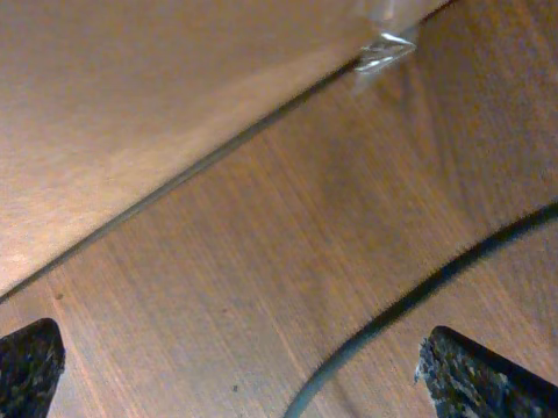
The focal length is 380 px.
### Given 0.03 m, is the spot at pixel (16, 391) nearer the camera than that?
no

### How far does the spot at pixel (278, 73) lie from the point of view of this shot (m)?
roughly 0.148 m

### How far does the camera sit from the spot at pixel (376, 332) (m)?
roughly 0.172 m

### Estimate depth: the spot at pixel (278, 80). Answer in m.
roughly 0.153 m

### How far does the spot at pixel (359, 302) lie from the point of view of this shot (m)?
roughly 0.173 m

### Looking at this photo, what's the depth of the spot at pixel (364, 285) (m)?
roughly 0.173 m

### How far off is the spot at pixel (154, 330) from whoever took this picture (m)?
roughly 0.189 m

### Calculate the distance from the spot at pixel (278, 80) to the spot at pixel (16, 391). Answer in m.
roughly 0.131 m

